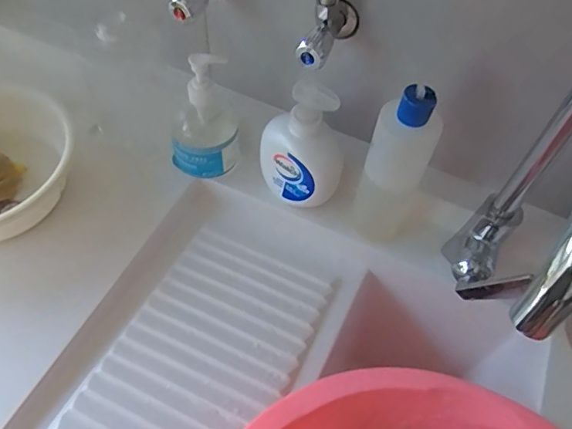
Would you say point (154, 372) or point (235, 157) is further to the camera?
point (235, 157)

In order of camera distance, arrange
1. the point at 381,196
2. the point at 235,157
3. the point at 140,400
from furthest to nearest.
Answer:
the point at 235,157 → the point at 381,196 → the point at 140,400

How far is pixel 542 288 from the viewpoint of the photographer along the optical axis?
0.841 ft

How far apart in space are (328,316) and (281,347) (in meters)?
0.069

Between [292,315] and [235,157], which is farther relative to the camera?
[235,157]

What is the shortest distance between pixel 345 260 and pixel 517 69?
29.1 centimetres

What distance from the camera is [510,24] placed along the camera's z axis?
0.508m

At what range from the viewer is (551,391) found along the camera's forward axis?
535 millimetres

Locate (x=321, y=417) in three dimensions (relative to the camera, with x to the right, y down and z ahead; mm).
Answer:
(34, 192, 463)

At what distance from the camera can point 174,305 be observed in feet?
1.875

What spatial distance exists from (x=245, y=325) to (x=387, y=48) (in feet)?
1.161

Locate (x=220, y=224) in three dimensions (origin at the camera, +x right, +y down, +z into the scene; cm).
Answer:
(-8.6, 1.4, 64.2)

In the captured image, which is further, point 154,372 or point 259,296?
point 259,296

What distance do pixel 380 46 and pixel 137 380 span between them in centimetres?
45.0

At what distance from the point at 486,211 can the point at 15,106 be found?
59.1 centimetres

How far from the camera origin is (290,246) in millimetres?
633

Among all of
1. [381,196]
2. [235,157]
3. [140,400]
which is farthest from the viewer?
[235,157]

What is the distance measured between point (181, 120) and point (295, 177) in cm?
16.0

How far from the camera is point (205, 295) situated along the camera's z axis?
584 mm

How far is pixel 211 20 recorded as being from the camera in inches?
23.86

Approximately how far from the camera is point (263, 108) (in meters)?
0.699

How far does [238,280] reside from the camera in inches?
23.90

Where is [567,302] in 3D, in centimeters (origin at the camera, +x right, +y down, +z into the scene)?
(14.4, 4.5, 25.0)
